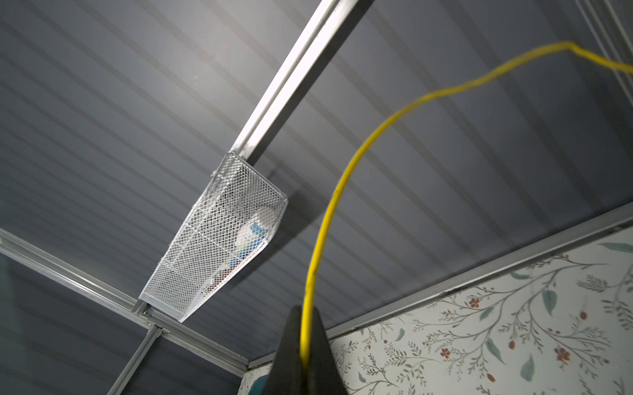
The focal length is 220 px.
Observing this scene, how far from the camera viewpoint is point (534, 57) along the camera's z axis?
0.810 ft

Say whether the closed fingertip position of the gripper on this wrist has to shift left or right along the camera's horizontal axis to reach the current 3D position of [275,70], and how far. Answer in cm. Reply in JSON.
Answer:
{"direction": "left", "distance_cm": 3.9}

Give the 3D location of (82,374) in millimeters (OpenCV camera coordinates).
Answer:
(-659, 505, 656)

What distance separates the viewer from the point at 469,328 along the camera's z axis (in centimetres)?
36.2

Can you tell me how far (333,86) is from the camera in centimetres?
30.1

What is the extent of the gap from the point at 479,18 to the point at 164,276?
56.0 cm

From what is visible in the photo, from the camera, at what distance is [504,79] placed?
0.26 meters

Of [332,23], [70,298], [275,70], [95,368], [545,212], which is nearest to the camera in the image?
[332,23]

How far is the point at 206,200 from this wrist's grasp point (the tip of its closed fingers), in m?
0.24

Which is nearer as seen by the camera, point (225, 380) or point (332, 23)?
point (332, 23)

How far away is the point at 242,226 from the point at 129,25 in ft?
0.98

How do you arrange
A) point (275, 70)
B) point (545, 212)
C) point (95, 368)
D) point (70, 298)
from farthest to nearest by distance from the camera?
point (70, 298), point (95, 368), point (545, 212), point (275, 70)

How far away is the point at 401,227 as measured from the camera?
0.41 metres

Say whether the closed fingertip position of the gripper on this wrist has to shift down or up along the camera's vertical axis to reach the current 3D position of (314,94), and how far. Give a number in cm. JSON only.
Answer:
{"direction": "up", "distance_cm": 18.0}

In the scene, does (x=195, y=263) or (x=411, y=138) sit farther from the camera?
(x=195, y=263)

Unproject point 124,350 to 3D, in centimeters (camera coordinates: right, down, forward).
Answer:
(-60.1, 49.3, 73.7)

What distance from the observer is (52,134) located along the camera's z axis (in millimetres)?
434

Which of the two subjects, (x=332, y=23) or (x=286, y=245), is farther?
(x=286, y=245)

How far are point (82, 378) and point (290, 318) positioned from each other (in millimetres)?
983

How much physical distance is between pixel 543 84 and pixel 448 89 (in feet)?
0.34

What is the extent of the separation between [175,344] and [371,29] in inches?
42.31

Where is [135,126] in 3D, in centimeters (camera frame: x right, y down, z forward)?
(-29.6, -10.9, 38.8)

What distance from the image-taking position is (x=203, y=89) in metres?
0.33

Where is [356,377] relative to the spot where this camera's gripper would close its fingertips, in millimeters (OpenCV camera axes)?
(111, 320, 378)

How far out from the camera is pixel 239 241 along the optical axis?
1.121 feet

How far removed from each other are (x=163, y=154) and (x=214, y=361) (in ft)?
2.73

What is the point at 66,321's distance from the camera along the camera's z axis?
0.69 m
